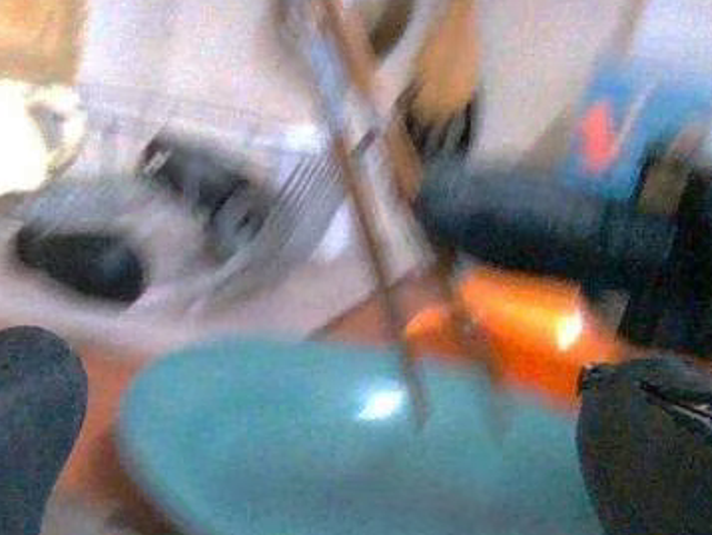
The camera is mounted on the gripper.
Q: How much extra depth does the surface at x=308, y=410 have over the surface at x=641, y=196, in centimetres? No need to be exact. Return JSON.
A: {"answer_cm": 15}
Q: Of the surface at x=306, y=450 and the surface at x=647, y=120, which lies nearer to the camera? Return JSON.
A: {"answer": "surface at x=306, y=450"}
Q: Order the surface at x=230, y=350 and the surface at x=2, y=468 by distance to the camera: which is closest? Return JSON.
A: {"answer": "surface at x=2, y=468"}
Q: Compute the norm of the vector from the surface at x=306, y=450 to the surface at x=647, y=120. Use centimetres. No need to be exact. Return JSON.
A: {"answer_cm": 48}
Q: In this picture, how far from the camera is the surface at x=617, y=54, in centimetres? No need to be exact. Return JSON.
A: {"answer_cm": 75}
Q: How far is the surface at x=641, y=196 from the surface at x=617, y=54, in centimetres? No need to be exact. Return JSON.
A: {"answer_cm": 57}
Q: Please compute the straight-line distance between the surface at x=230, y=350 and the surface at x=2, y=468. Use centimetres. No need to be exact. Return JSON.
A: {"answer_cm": 30}
